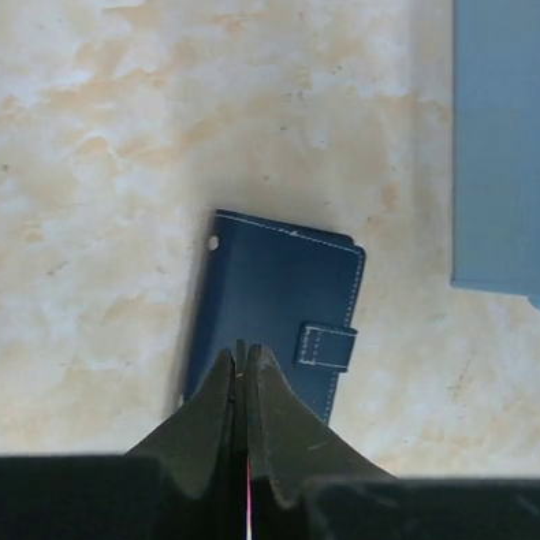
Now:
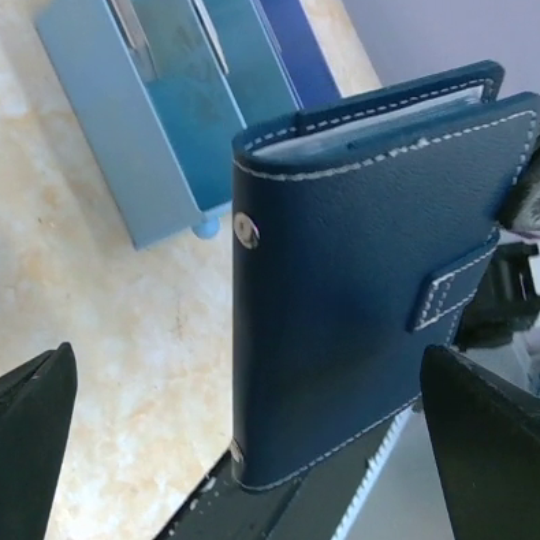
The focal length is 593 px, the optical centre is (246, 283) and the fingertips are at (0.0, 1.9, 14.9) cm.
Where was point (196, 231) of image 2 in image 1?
[532, 300]
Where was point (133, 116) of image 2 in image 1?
[528, 143]
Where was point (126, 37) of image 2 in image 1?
out of view
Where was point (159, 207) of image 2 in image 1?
[508, 252]
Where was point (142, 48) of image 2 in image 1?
out of view
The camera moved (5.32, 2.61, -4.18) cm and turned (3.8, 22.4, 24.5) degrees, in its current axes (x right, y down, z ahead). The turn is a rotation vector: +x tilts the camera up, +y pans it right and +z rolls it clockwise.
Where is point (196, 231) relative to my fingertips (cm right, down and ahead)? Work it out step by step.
Match in image 1: (532, 300)
Lens distortion: small
With the camera's turn undone = (532, 300) rotated by (-3.8, -22.4, -24.5) degrees = (278, 273)
Shift in x = 278 - 196 = 82 px
Pixels from centre = 278 - 246 = 32 px
Depth = (focal length * move right - pixels from centre * move ahead) / shift = (593 * 5.32 - 32 * (-4.18)) / 82 = (3154.76 - (-133.76)) / 82 = 3288.52 / 82 = 40.1 cm
Right of the camera = (x - centre x) * depth / focal length = (196 - 246) * 40.1 / 593 = -3.4 cm
Down from the camera = (y - centre y) * depth / focal length = (231 - 283) * 40.1 / 593 = -3.5 cm
Offset = (right, down, depth) - fingertips = (-3.4, -3.5, 40.1) - (0.0, 1.9, 14.9) = (-3.4, -5.4, 25.2) cm
Between the fingers? no
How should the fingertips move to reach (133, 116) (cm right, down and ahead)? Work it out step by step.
Match in image 1: (528, 143)
Lens distortion: small
With the camera's turn undone = (528, 143) rotated by (-3.8, -22.4, -24.5) degrees = (216, 145)
Shift in x = 216 - 133 = 83 px
Pixels from centre = 216 - 246 = -30 px
Depth = (focal length * move right - pixels from centre * move ahead) / shift = (593 * 5.32 - (-30) * (-4.18)) / 83 = (3154.76 - 125.4) / 83 = 3029.36 / 83 = 36.5 cm
Right of the camera = (x - centre x) * depth / focal length = (133 - 246) * 36.5 / 593 = -7.0 cm
Down from the camera = (y - centre y) * depth / focal length = (116 - 283) * 36.5 / 593 = -10.3 cm
Offset = (right, down, depth) - fingertips = (-7.0, -10.3, 36.5) - (0.0, 1.9, 14.9) = (-7.0, -12.2, 21.6) cm
Between the fingers? no
